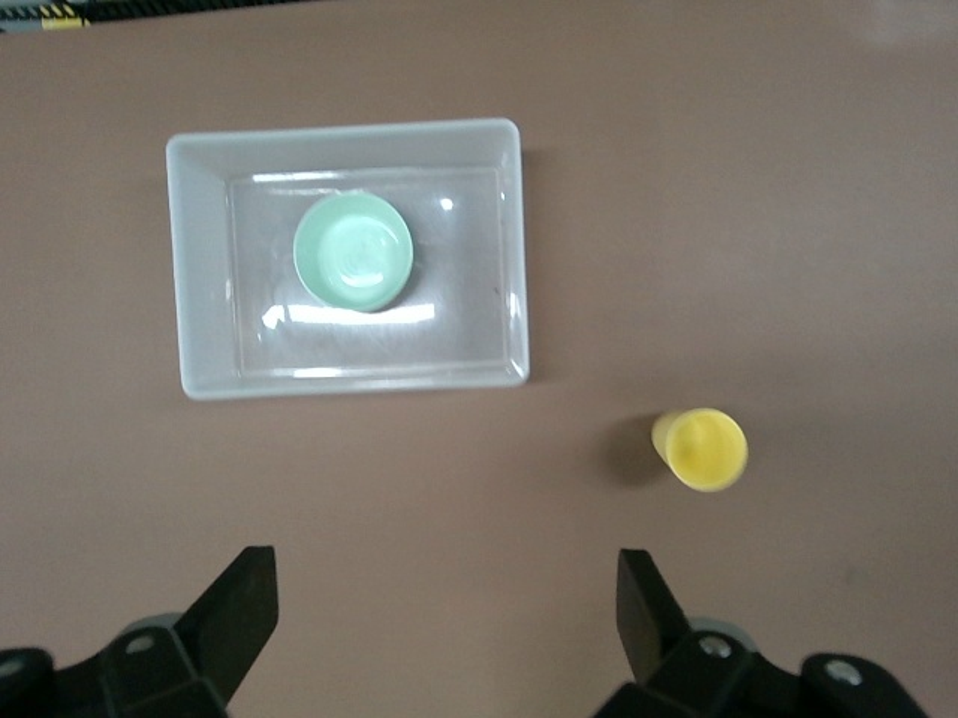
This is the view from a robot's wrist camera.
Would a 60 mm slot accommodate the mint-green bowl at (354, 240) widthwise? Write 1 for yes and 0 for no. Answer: 0
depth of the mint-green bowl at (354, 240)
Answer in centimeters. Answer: Approx. 62.4 cm.
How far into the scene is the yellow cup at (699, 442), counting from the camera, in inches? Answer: Approx. 24.5 in.
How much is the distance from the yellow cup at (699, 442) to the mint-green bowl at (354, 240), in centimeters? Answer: Approx. 43.1 cm.
